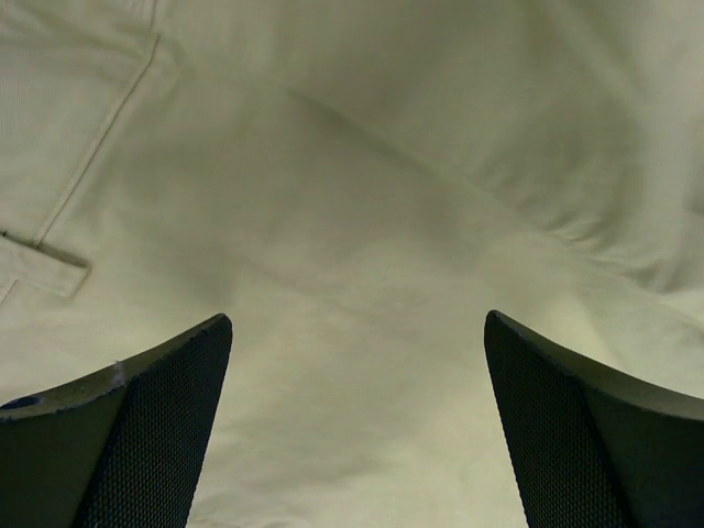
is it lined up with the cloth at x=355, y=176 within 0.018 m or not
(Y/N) N.
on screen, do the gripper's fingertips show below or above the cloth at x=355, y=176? Below.
